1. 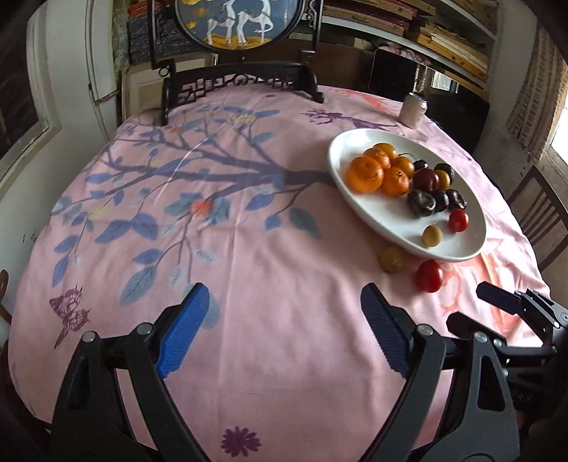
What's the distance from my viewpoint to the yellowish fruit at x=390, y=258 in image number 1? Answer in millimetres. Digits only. 182
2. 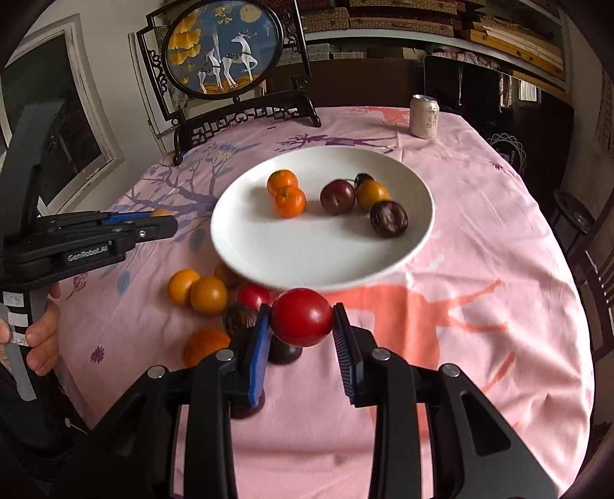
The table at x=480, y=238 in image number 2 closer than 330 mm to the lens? yep
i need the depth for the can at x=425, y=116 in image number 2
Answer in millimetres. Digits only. 376
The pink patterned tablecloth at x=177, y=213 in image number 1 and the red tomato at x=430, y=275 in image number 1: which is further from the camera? pink patterned tablecloth
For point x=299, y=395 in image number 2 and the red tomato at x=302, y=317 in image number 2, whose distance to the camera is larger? point x=299, y=395 in image number 2
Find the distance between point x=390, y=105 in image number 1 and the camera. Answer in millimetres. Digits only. 571
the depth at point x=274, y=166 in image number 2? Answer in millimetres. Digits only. 334
